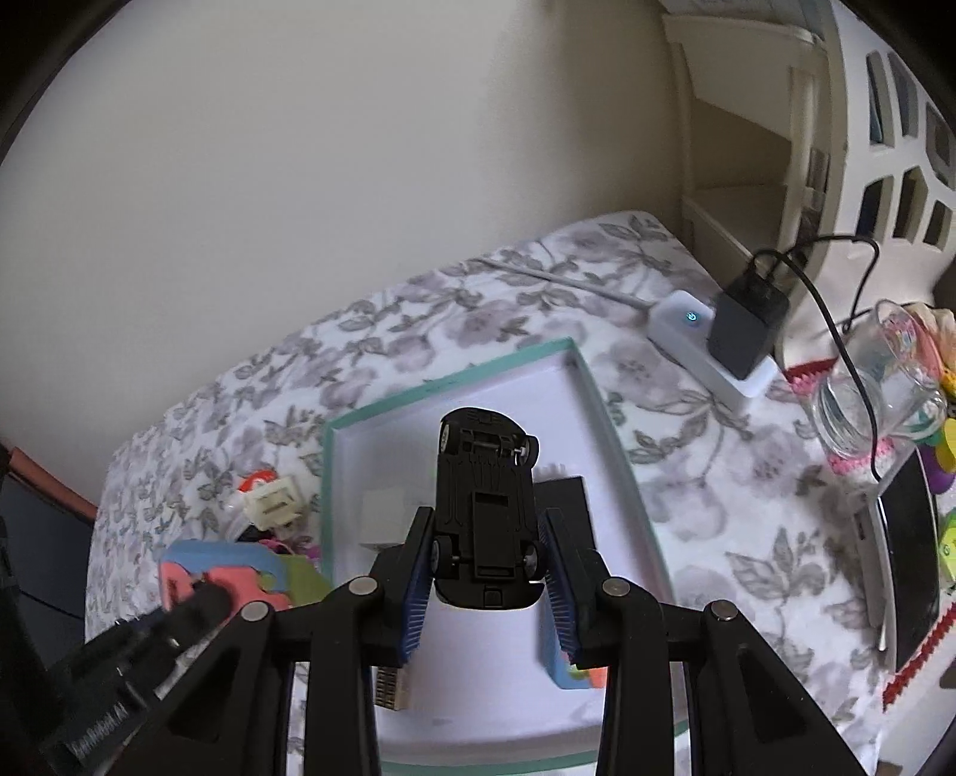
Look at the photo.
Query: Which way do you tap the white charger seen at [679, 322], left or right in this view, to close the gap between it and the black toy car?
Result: left
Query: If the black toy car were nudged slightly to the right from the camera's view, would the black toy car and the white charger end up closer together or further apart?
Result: closer together
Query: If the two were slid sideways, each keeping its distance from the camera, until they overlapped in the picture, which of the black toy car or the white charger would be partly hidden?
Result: the white charger
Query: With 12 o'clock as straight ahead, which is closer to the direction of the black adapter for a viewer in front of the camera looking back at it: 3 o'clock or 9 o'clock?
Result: 9 o'clock
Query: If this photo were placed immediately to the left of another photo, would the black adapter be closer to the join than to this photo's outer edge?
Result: yes
